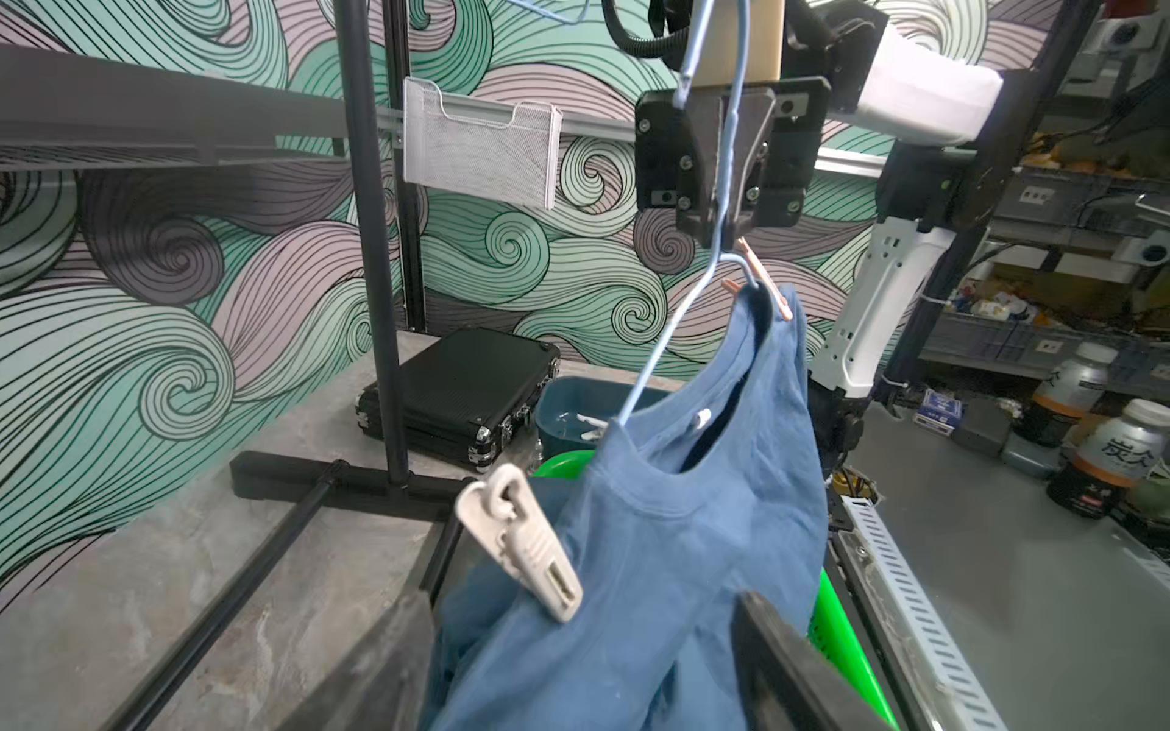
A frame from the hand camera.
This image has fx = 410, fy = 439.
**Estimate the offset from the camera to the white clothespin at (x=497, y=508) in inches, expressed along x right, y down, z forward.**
(-0.9, 1.4, 4.5)

